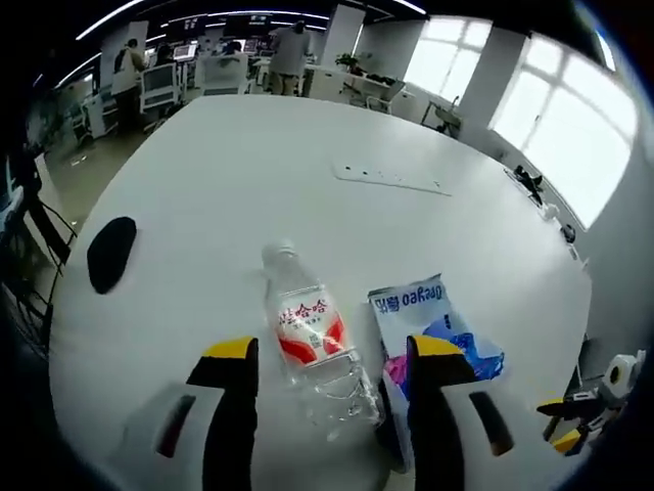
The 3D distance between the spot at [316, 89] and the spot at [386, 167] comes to 2811 millimetres.
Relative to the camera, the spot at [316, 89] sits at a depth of 2417 millimetres.
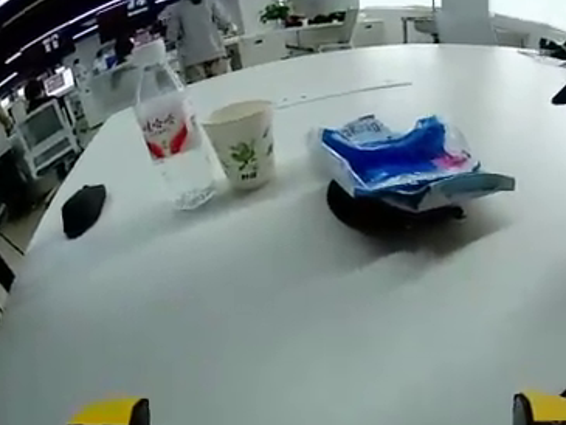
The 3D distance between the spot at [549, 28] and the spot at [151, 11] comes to 3507 millimetres.
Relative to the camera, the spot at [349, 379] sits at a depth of 161 millimetres.
